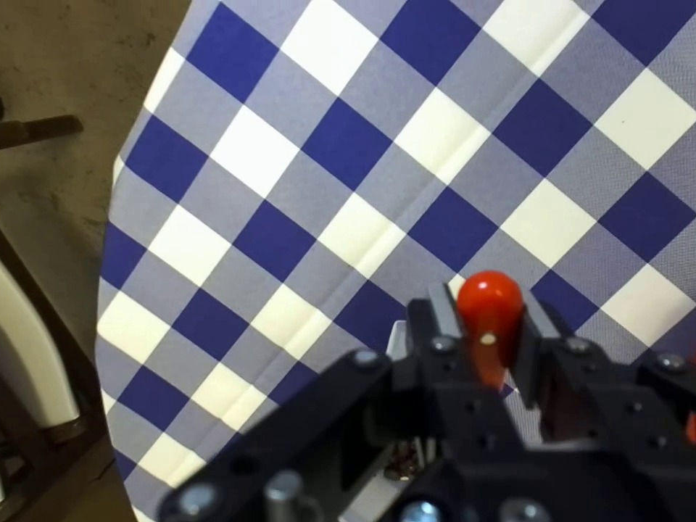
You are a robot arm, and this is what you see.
1. What distance is pixel (573, 459) from the camera at?
0.092 meters.
2. Is pixel (83, 365) more remote from the camera than pixel (317, 334)? Yes or no?
Yes.
3. Depth of pixel (451, 453) from the viewer?
0.088 meters.
